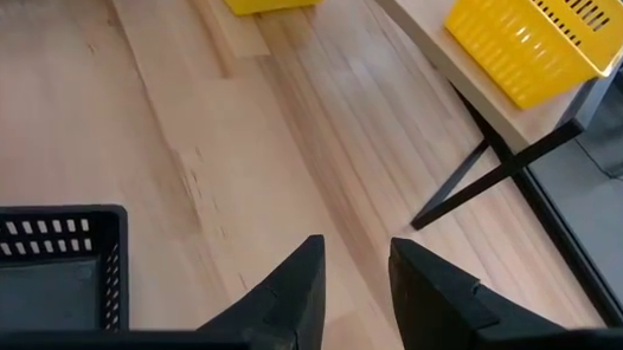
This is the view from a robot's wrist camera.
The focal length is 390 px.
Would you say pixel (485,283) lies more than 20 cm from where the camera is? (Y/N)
Y
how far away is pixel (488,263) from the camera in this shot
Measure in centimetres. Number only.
40.0
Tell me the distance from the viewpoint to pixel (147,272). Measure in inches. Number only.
10.6
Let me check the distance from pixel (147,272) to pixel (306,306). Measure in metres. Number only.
0.237
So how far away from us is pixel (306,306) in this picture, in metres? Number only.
0.066
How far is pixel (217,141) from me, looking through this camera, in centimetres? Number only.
34.0
